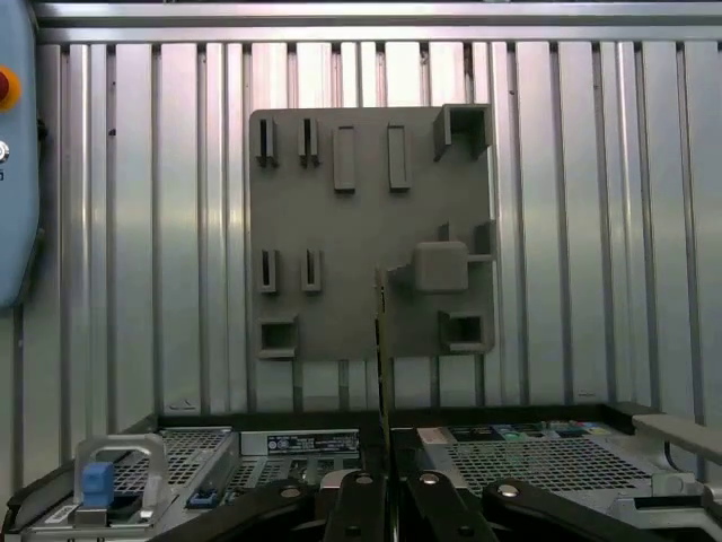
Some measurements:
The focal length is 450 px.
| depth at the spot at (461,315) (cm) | 35 |
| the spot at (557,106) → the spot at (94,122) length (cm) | 41 |
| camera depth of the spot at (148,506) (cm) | 23 |
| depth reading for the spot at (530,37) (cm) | 40 |
